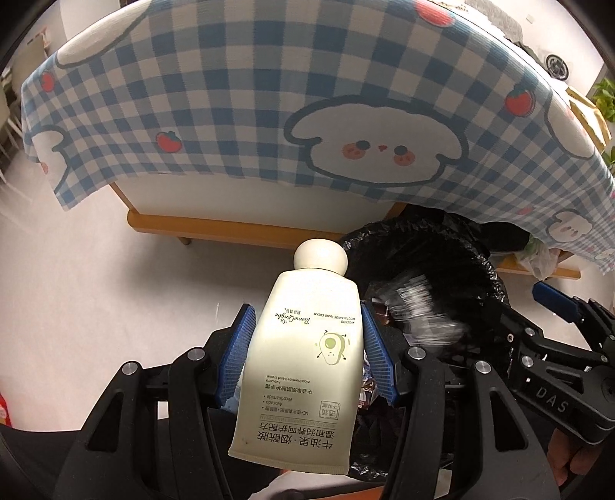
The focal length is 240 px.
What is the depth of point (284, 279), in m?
0.110
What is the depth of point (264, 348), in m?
0.091
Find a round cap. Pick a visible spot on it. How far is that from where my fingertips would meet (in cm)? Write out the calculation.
Where the fingertips would meet: at (305, 314), depth ≈ 13.1 cm
Round cap: at (321, 256), depth ≈ 11.7 cm
Forward = object depth − fingertip depth = 11.7 − 13.1 = -1.4 cm
Right of the fingertips ≈ 0.8 cm
Down from the fingertips ≈ -3.3 cm
Total distance = √(forward² + right² + down²) = √((-1.4)² + 0.8² + (-3.3)²) = 3.7 cm
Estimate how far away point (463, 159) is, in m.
0.136
